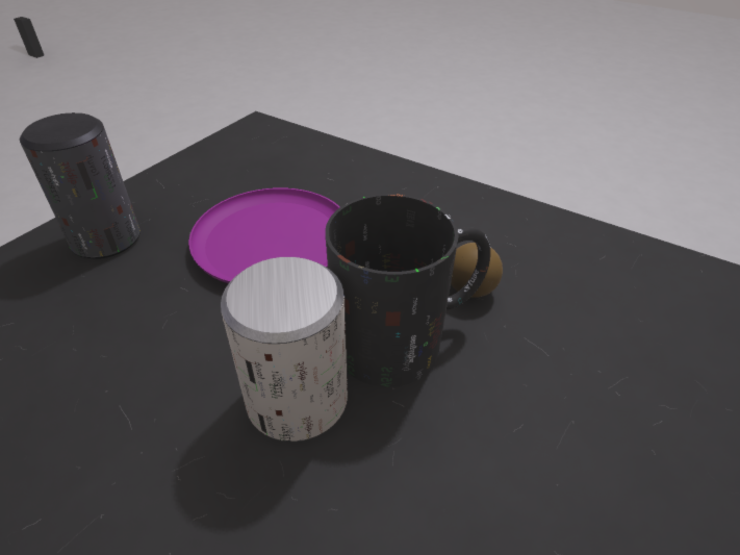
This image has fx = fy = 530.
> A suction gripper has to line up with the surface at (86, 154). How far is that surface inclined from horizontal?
Roughly 90 deg.
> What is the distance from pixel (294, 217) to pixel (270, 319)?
Roughly 27 centimeters.
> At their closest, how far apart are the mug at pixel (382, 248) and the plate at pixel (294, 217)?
Roughly 5 centimeters.
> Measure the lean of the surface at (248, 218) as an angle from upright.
Roughly 90 deg.
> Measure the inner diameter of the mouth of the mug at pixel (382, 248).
Roughly 8 centimeters.
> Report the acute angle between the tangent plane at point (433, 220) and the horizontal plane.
Roughly 89 deg.
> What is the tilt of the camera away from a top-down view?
Roughly 48 deg.
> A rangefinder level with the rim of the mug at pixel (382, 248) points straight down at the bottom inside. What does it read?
Roughly 11 centimeters.
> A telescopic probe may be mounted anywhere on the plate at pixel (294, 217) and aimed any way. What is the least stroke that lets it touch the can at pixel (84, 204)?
Roughly 6 centimeters.
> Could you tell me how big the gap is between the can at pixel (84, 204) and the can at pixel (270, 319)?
Roughly 21 centimeters.
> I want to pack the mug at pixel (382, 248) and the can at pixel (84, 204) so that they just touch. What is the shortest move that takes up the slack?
Roughly 23 centimeters.
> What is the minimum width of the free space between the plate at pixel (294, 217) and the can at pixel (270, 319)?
Roughly 8 centimeters.
